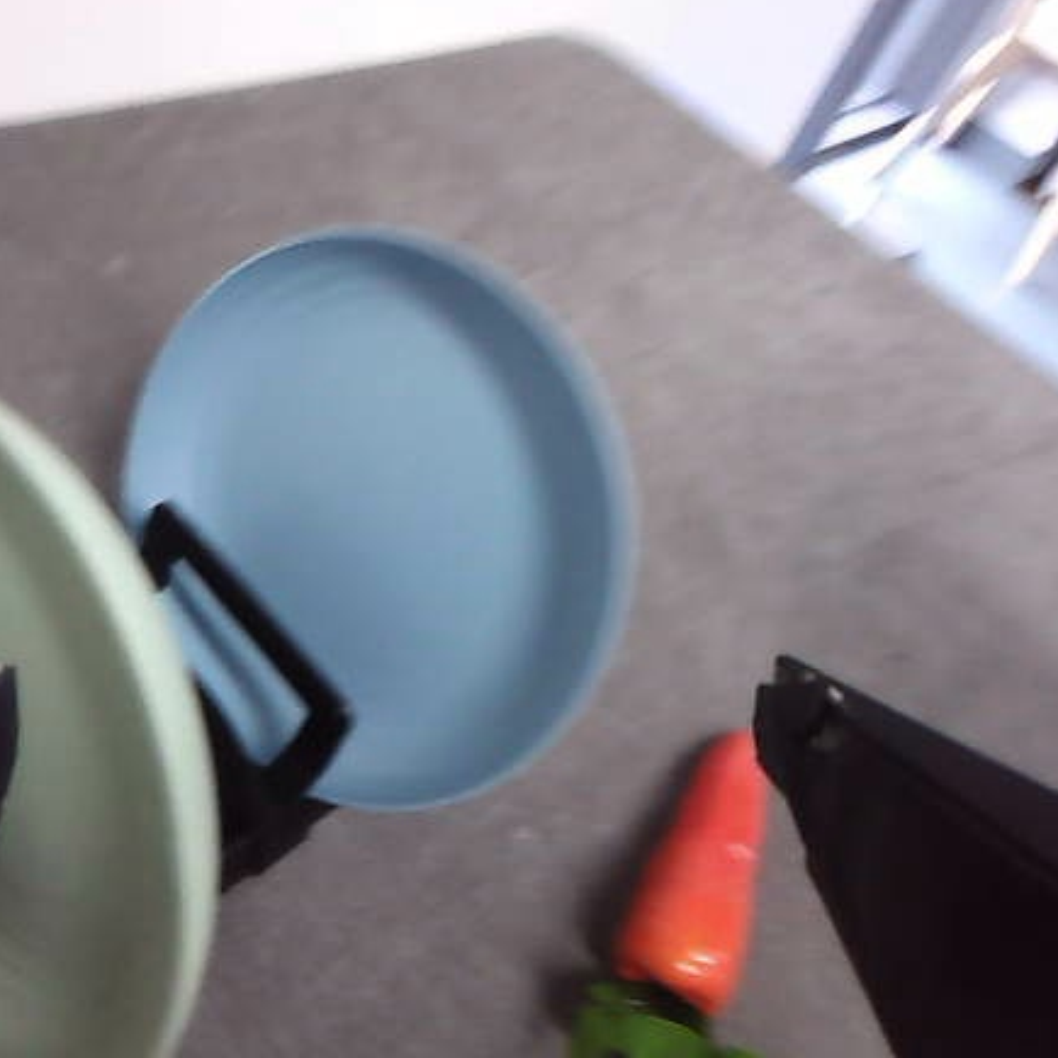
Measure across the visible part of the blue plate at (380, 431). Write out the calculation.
Actual size ~ 19.2 cm
Opposite edges: (236, 271), (555, 730)
Size in pixels = sqrt((555 - 236)**2 + (730 - 271)**2) = 559 px
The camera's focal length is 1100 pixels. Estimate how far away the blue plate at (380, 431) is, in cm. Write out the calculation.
Distance from the camera = focal length * actual size / size in pixels = 1100 * 19.2 / 559 = 37.8 cm
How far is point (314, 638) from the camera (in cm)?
40.9
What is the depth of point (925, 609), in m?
0.618
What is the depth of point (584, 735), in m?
0.493
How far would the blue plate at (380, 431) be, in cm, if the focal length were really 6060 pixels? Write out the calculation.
Distance from the camera = focal length * actual size / size in pixels = 6060 * 19.2 / 559 = 208.1 cm
